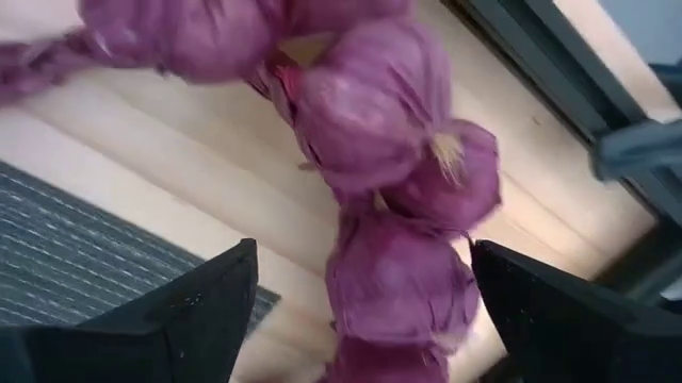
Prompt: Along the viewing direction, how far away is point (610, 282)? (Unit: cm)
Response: 20.8 centimetres

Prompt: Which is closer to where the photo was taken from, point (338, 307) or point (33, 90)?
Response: point (338, 307)

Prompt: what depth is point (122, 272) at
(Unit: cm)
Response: 17.2 centimetres

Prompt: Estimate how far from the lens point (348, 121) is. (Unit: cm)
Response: 8.6 centimetres

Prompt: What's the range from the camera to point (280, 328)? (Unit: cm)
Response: 19.8 centimetres

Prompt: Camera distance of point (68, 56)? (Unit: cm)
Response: 12.8 centimetres

